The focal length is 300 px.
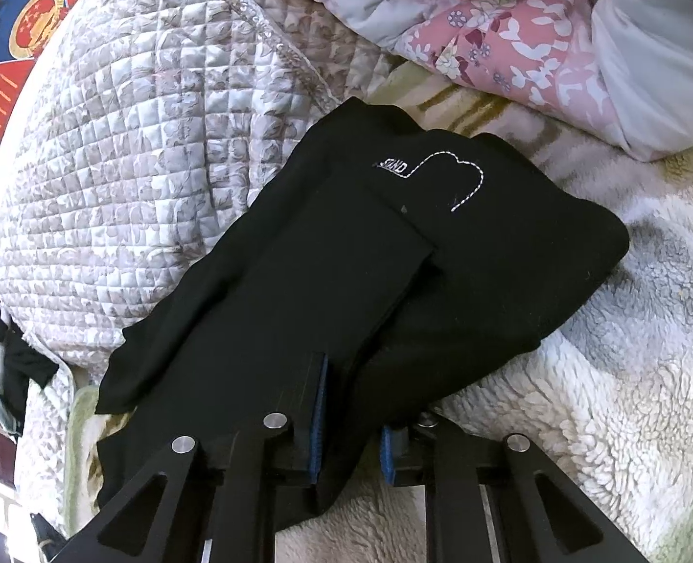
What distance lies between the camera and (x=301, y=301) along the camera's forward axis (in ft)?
0.539

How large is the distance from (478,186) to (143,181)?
41.8 centimetres

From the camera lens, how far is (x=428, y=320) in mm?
101

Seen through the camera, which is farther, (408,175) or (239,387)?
(239,387)

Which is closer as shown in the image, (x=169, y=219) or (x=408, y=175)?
(x=408, y=175)

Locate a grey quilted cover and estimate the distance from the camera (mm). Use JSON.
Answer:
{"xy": [120, 164], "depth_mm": 319}

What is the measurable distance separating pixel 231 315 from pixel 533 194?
213 millimetres

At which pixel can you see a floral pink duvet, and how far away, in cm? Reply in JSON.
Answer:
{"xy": [521, 57], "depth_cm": 11.9}

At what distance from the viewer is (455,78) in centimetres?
20.1

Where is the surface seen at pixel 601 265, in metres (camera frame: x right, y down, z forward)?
(0.077, -0.005, 0.066)

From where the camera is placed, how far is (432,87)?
0.241 metres

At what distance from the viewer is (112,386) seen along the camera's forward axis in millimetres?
332

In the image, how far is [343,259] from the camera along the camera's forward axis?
0.150m

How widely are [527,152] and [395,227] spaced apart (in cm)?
9.0

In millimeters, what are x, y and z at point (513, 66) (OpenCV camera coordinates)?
(103, -134, 129)

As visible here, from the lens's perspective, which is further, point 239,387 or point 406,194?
point 239,387

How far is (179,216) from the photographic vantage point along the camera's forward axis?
36.2 cm

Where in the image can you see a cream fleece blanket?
(619, 375)

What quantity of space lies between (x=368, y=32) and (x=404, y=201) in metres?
0.296

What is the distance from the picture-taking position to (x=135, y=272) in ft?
1.304
